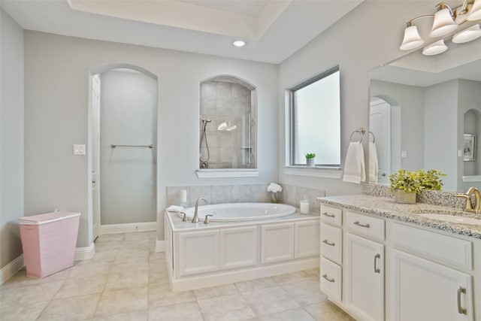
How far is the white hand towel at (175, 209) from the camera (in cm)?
297.6
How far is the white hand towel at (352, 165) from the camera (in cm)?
227.3
